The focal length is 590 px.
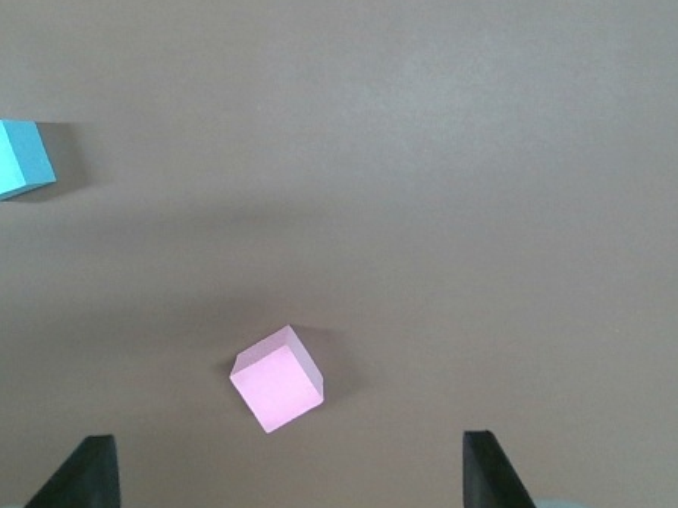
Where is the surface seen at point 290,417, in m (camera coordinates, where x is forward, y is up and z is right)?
(0.515, -0.142, -0.042)

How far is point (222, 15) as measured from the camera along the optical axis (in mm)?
525

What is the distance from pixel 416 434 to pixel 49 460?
0.37 m

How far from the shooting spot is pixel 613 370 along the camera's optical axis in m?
0.58

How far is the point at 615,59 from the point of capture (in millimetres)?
531

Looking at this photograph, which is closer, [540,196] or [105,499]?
[105,499]

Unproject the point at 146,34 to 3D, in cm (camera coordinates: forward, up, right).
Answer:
(52.7, 20.3, -17.7)

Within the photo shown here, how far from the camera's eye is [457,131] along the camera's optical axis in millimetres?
543

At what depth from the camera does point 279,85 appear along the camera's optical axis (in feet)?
1.76

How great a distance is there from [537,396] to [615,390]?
76 mm

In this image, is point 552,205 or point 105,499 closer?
point 105,499

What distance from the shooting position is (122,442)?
0.59m

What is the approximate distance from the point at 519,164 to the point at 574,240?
90 mm

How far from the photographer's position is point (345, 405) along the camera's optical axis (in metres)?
0.59

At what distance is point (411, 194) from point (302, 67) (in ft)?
0.51

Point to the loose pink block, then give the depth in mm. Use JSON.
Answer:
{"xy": [279, 379], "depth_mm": 511}

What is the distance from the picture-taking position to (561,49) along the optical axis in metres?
0.53
